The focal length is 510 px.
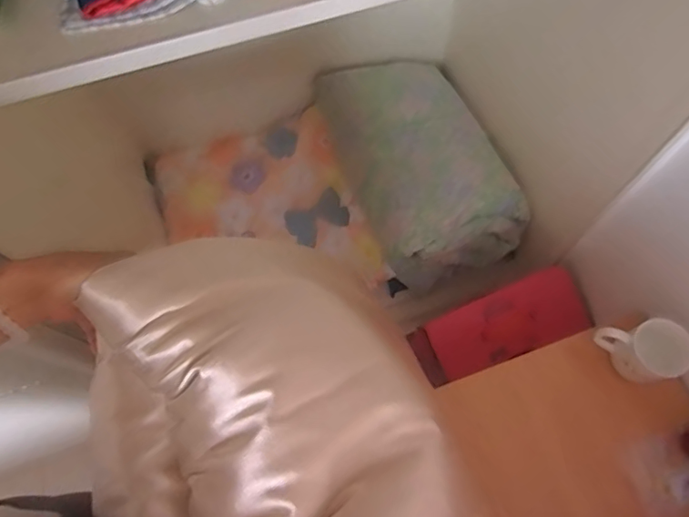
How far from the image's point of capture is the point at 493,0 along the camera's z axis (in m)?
1.05

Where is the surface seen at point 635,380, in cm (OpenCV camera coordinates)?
(42.3, 17.6, 72.3)

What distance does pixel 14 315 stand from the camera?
1.292 feet

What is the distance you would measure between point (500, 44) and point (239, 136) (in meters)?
0.65

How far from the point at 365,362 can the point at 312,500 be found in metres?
0.10

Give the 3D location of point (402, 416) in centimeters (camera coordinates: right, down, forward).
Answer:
(4.3, 11.6, 37.6)

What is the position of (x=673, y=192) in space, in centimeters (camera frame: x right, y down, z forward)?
(60.6, -12.2, 90.9)

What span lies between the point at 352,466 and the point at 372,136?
82.6cm

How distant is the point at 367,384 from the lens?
1.229 feet

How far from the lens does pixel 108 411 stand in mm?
442

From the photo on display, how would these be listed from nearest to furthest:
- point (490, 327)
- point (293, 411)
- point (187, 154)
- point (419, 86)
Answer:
point (293, 411)
point (490, 327)
point (419, 86)
point (187, 154)

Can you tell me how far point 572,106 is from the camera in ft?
3.37

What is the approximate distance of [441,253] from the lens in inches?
39.88

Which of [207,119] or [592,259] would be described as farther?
[207,119]

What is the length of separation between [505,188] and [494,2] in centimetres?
40.5

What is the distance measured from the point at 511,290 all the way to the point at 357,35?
0.65 m

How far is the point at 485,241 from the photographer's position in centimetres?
104.3

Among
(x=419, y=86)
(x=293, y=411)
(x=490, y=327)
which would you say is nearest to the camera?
(x=293, y=411)

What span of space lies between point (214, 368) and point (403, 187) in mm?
725

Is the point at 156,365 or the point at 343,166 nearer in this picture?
the point at 156,365

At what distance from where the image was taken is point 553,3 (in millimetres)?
985

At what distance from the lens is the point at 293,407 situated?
1.157 ft

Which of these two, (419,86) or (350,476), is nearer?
(350,476)
